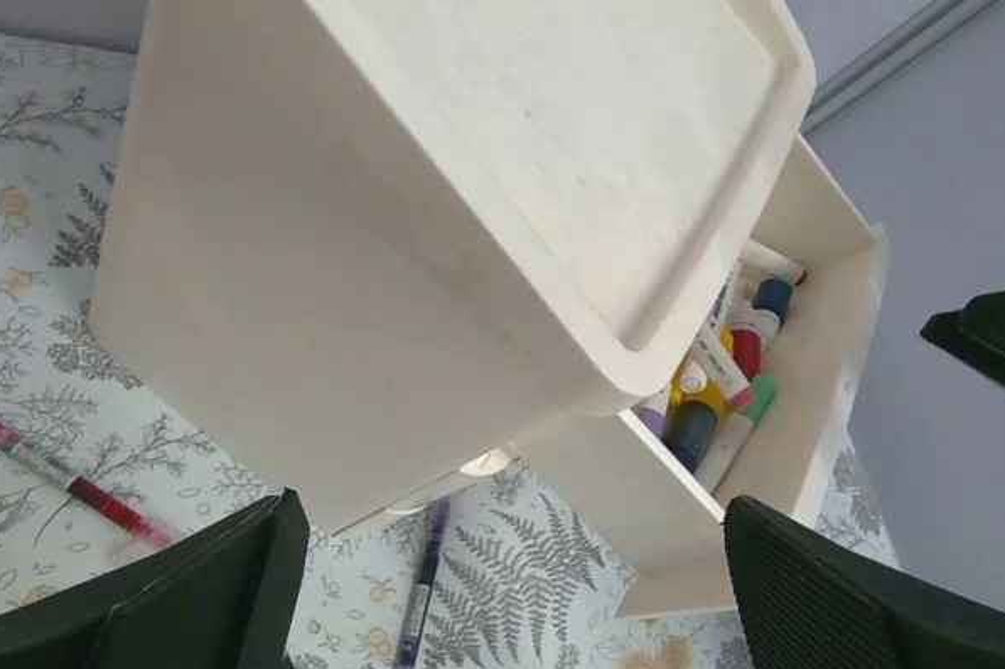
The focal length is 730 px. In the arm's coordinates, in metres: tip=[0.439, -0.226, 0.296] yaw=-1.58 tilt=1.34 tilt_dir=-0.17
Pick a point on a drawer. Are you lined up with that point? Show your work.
Drawer: at (599, 459)
Where the gripper would land if lowered straight down: (211, 637)
Offset right in the picture: about 0.088 m
Offset up in the picture: about 0.051 m
Picture right, in the arm's axes = (cos(yaw), sin(yaw)) = (cos(-1.58), sin(-1.58)) = (-0.009, -1.000)
Picture up, in the arm's axes = (-sin(yaw), cos(yaw)) = (1.000, -0.009)
Move = offset right * picture right + offset up * picture up = 0.088 * (-0.009, -1.000) + 0.051 * (1.000, -0.009) = (0.050, -0.088) m
New position = tip + move = (0.439, -0.226) + (0.050, -0.088) = (0.489, -0.314) m
Length of the move = sqrt(0.050^2 + (-0.088)^2) = 0.101 m
Lined up (within 0.02 m)? 0.101 >= 0.02, so no
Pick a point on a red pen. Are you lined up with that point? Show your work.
Red pen: at (142, 526)
Where the gripper would land if lowered straight down: (211, 637)
Offset right in the picture: about -0.042 m
Offset up in the picture: about 0.049 m
Picture right, in the arm's axes = (cos(yaw), sin(yaw)) = (cos(-1.58), sin(-1.58)) = (-0.009, -1.000)
Picture up, in the arm's axes = (-sin(yaw), cos(yaw)) = (1.000, -0.009)
Move = offset right * picture right + offset up * picture up = -0.042 * (-0.009, -1.000) + 0.049 * (1.000, -0.009) = (0.049, 0.042) m
New position = tip + move = (0.439, -0.226) + (0.049, 0.042) = (0.488, -0.184) m
Length of the move = sqrt(0.049^2 + 0.042^2) = 0.065 m
Lined up (within 0.02 m)? 0.065 >= 0.02, so no
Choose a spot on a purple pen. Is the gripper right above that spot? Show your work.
Purple pen: at (415, 619)
Where the gripper would land if lowered straight down: (211, 637)
Offset right in the picture: about 0.108 m
Offset up in the picture: about 0.016 m
Picture right, in the arm's axes = (cos(yaw), sin(yaw)) = (cos(-1.58), sin(-1.58)) = (-0.009, -1.000)
Picture up, in the arm's axes = (-sin(yaw), cos(yaw)) = (1.000, -0.009)
Move = offset right * picture right + offset up * picture up = 0.108 * (-0.009, -1.000) + 0.016 * (1.000, -0.009) = (0.015, -0.108) m
New position = tip + move = (0.439, -0.226) + (0.015, -0.108) = (0.454, -0.334) m
Length of the move = sqrt(0.015^2 + (-0.108)^2) = 0.109 m
Lined up (within 0.02 m)? 0.109 >= 0.02, so no
